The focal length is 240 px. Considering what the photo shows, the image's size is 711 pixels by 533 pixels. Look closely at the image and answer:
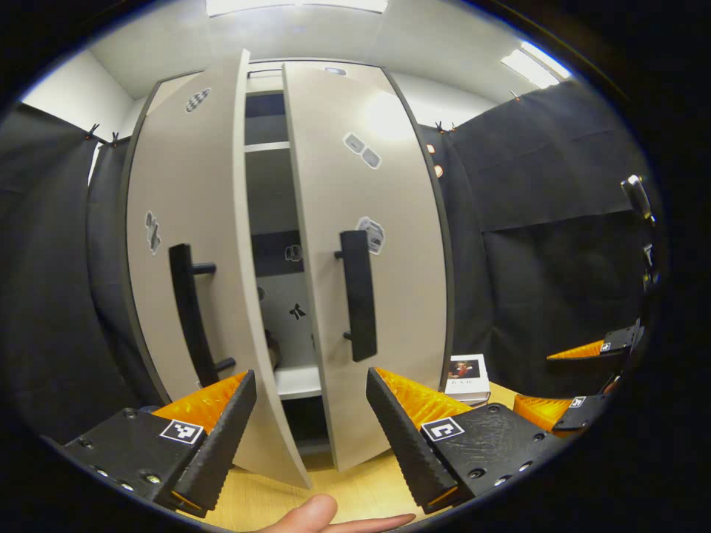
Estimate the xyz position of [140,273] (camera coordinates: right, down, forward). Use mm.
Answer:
(-268, 9, 206)

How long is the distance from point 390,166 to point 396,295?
197 mm

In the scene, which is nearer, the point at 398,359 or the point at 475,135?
the point at 398,359

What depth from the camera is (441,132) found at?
1.14 meters

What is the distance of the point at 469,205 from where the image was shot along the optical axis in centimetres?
111.2

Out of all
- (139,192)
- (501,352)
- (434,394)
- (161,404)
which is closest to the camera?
(434,394)

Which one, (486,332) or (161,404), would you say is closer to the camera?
(161,404)

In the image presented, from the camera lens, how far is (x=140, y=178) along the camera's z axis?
201 mm

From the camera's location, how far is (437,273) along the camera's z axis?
334 mm

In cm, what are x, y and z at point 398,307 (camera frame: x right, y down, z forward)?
(5.7, 5.9, 29.7)

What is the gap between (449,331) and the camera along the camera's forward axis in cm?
34.6

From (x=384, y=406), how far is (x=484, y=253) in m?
1.20

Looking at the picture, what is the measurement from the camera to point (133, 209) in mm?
205

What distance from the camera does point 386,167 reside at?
297 millimetres

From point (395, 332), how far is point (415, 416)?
207 mm

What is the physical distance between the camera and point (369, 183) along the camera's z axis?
0.28 meters

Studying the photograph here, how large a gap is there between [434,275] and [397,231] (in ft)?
0.31
